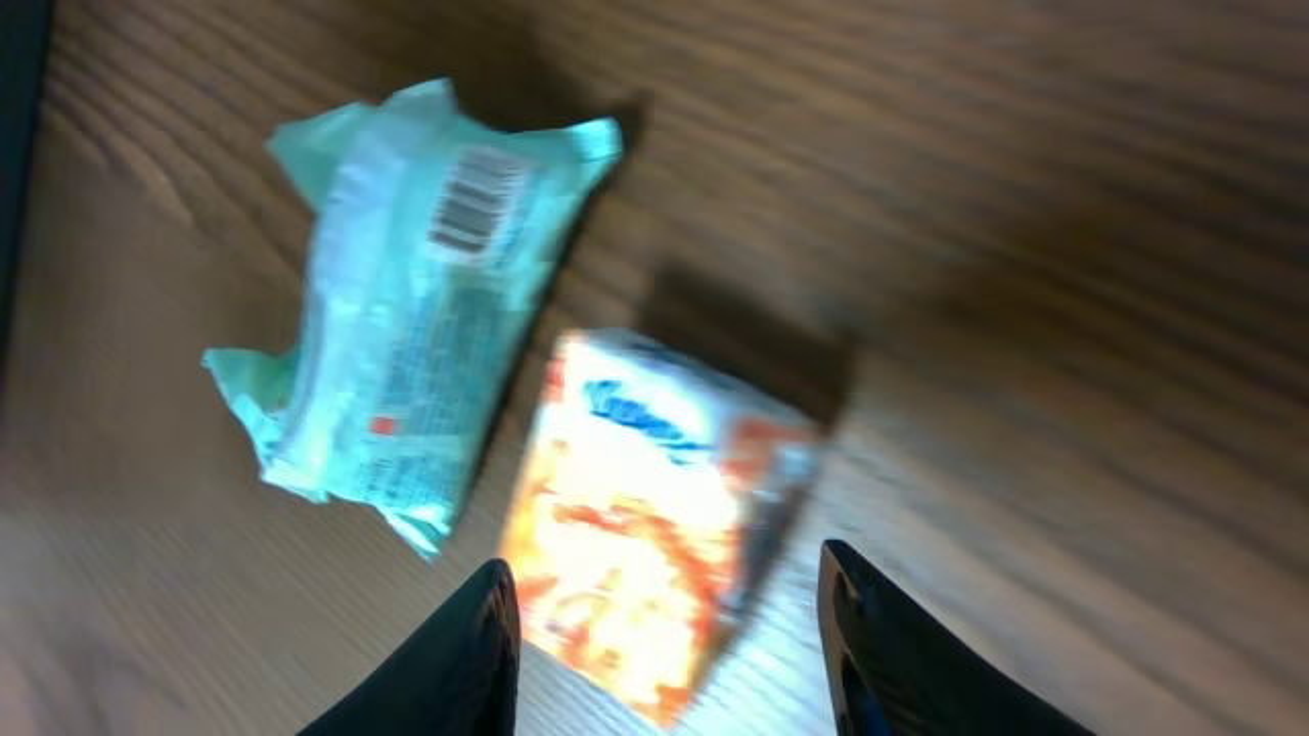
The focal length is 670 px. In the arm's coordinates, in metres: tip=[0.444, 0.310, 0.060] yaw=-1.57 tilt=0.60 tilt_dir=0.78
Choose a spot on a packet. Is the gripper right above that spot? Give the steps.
Packet: at (446, 197)
Going straight down, the gripper lands at: (725, 549)
Gap right in the picture ~ -0.062 m
Gap up in the picture ~ 0.070 m
Picture right, in the arm's axes = (cos(yaw), sin(yaw)) = (cos(-1.57), sin(-1.57)) = (0.001, -1.000)
Picture up, in the arm's axes = (-sin(yaw), cos(yaw)) = (1.000, 0.001)
Move = gap right * picture right + gap up * picture up = -0.062 * (0.001, -1.000) + 0.070 * (1.000, 0.001) = (0.070, 0.062) m
Goal = tip + move = (0.444, 0.310) + (0.070, 0.062) = (0.514, 0.372) m
Distance to move = sqrt(0.070**2 + 0.062**2) = 0.094 m
Lined up (within 0.02 m)? 0.094 >= 0.02, so no
